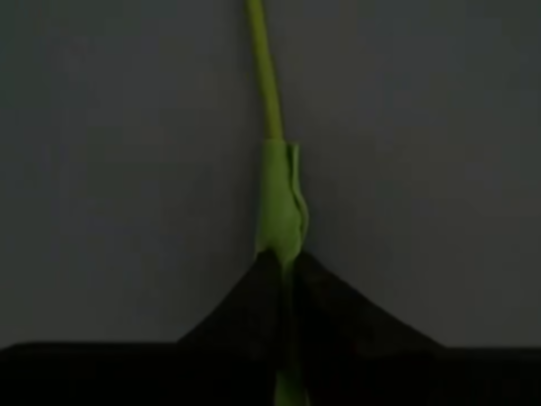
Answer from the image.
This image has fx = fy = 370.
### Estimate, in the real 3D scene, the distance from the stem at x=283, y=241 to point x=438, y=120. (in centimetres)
roughly 5.7 cm

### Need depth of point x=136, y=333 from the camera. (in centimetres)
That's 11.4 cm.

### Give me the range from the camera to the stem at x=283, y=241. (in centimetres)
It's 10.5 cm away.

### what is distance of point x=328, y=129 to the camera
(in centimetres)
Roughly 10.9 cm from the viewpoint.

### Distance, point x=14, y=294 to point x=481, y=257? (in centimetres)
Looks like 14.7 cm.

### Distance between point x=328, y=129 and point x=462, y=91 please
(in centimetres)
Somewhere around 4.0 cm.

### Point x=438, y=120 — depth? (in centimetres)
The camera is 10.8 cm from point x=438, y=120.

